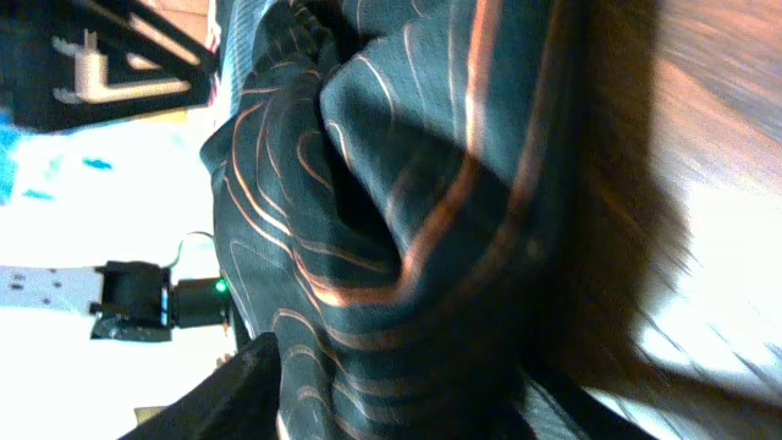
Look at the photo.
how much do i slide the jaws over and up or down so they're lined up on the lined fabric at (386, 154)
Answer:
right 0.000 meters; up 0.051 meters
How far is the lined fabric at (386, 154) from where the picture was taken?
Answer:
0.075 meters
